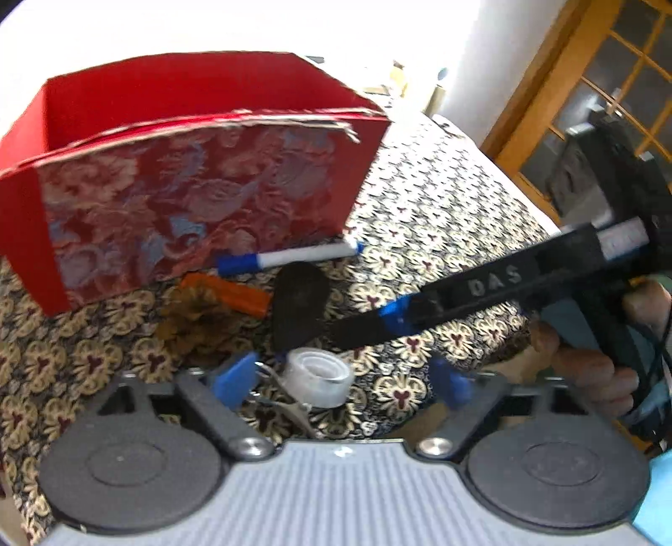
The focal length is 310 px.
lens-to-point (x=112, y=291) distance: 0.18 meters
distance from camera to point (x=507, y=274): 0.11 meters
dist point (x=507, y=274) to point (x=283, y=215): 0.17 meters
Distance (point (x=395, y=221), point (x=112, y=291)): 0.28 meters
